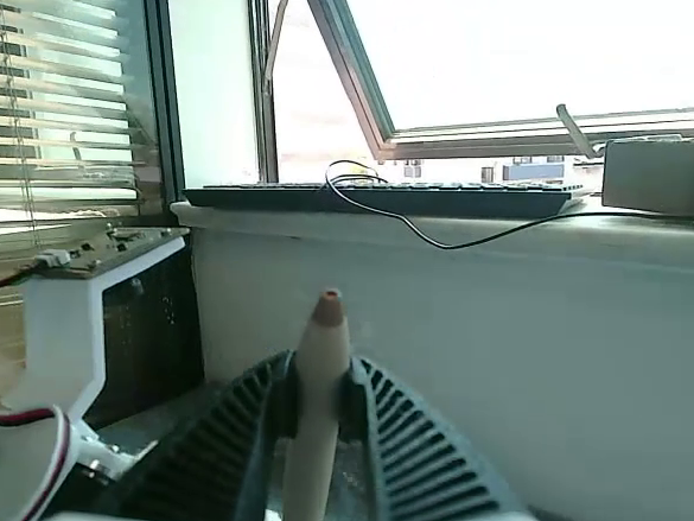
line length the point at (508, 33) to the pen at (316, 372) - 82 centimetres
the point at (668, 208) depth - 38 centimetres
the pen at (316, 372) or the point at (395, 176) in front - the pen at (316, 372)
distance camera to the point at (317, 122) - 92 centimetres
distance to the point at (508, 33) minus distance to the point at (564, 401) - 35 centimetres
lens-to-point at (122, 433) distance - 67 centimetres
